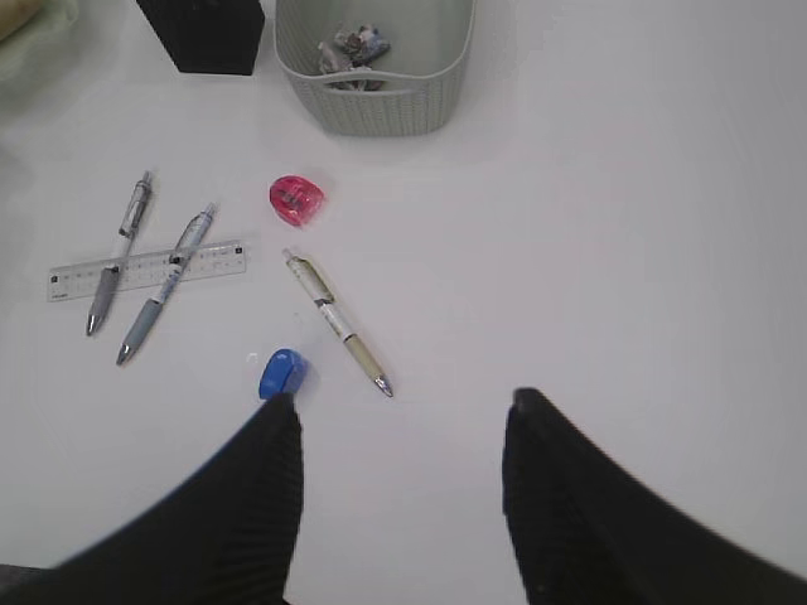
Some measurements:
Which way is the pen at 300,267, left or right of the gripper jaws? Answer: left
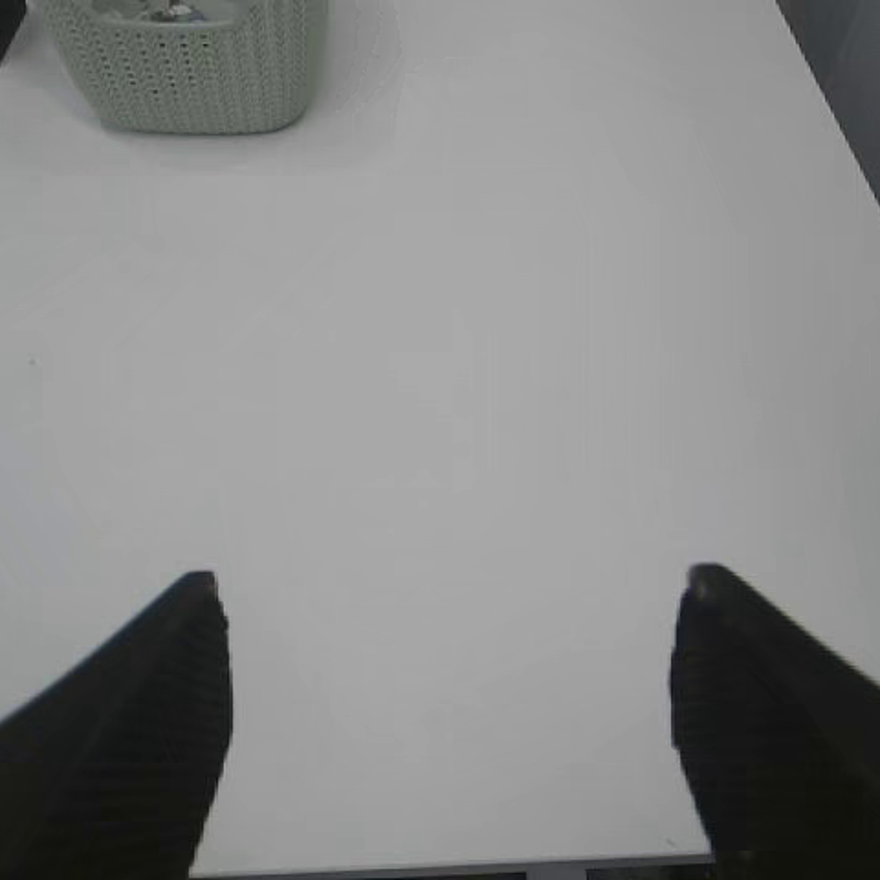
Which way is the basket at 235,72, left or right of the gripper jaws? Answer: left
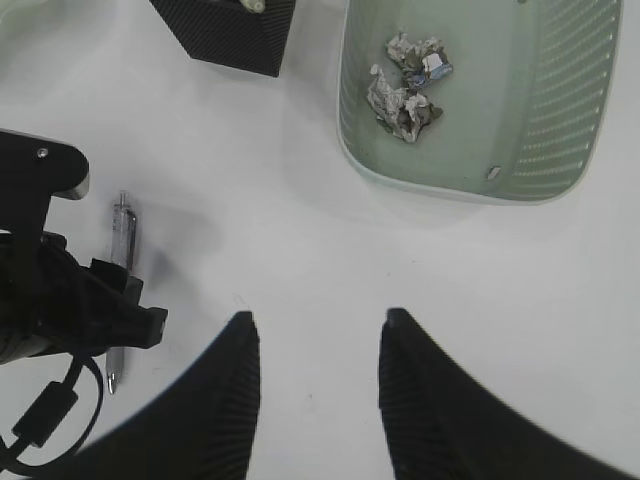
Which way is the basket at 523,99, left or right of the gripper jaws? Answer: right
